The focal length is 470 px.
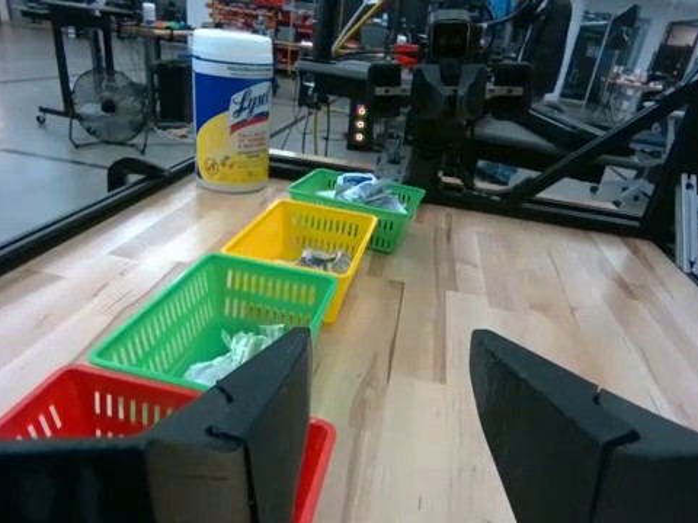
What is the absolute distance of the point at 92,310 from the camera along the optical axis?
42.0 cm

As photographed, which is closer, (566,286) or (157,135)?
(566,286)

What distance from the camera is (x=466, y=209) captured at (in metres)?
0.772

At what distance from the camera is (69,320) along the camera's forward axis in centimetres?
40.4

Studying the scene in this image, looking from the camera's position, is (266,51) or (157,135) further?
(157,135)

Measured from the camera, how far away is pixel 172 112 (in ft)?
11.348

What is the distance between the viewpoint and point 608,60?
312.3 centimetres

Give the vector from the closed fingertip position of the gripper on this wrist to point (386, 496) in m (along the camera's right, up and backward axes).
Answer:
(0.012, -0.125, -0.180)

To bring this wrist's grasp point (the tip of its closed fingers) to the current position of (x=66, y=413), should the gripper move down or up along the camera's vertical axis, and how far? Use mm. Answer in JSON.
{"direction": "down", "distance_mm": 67}

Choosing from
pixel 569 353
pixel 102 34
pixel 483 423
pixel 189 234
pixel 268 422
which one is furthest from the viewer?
pixel 102 34

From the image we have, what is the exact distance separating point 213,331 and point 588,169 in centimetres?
68.6

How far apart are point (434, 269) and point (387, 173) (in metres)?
0.233

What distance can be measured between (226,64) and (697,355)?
658 mm

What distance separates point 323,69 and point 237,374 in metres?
0.769

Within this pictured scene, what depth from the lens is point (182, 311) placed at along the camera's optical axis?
36.0cm

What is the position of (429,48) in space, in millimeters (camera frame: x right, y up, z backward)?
(89, 234, -518)

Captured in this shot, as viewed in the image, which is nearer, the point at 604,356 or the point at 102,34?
the point at 604,356

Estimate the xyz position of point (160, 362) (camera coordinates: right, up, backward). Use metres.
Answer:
(-0.135, -0.072, -0.336)

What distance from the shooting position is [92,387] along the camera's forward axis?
10.68 inches

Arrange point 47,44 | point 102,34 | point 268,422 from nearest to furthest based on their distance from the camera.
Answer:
point 268,422, point 102,34, point 47,44

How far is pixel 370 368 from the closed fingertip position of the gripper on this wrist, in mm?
294

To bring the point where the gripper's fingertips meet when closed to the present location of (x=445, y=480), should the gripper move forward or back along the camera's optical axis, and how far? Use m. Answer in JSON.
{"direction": "forward", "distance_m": 0.195}

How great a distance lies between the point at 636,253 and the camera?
68.1cm

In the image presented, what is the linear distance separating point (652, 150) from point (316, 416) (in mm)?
713

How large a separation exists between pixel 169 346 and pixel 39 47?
5.884 metres

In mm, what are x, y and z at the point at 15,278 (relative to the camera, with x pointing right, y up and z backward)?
(-322, -16, -452)

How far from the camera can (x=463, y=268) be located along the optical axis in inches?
22.91
